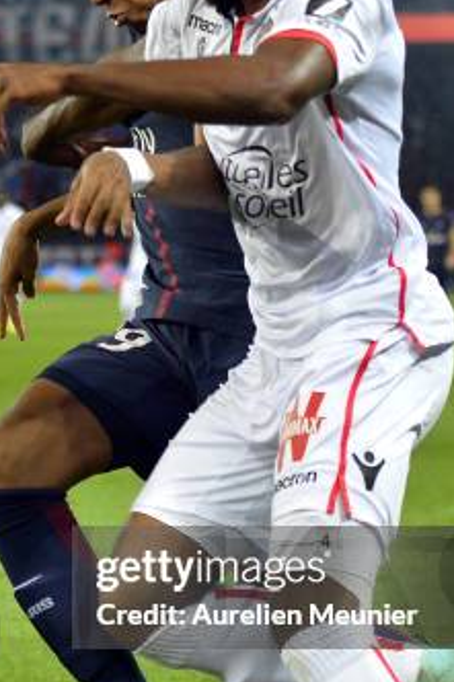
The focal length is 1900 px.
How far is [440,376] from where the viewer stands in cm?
366

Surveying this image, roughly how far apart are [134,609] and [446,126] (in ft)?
131

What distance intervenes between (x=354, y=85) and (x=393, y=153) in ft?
0.68

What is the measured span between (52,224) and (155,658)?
990 mm

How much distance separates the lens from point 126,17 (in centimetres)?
453

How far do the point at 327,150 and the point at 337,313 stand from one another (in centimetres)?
32

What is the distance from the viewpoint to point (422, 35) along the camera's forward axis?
42100mm

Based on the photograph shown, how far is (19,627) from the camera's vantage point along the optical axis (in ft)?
22.2

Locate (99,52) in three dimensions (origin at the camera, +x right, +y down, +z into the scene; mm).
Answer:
(-3067, -6946, 45791)

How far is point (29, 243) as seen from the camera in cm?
435

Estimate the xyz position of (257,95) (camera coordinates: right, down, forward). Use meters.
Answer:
(0.05, -0.39, 3.02)

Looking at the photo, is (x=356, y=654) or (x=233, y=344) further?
(x=233, y=344)

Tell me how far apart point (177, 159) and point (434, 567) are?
4566mm

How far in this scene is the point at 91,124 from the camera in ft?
13.8

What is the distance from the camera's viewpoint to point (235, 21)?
3665mm

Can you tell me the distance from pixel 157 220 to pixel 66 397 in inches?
20.6

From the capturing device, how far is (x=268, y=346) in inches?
151

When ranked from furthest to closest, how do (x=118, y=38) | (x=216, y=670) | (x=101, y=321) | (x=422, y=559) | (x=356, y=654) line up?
(x=118, y=38) > (x=101, y=321) > (x=422, y=559) > (x=216, y=670) > (x=356, y=654)

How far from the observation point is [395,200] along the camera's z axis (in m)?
3.69

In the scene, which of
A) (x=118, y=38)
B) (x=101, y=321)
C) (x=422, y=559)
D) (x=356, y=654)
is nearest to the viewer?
(x=356, y=654)

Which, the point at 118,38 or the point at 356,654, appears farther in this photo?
the point at 118,38

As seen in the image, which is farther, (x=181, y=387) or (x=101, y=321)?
(x=101, y=321)

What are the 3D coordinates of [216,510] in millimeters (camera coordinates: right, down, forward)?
(-21, 348, 3896)
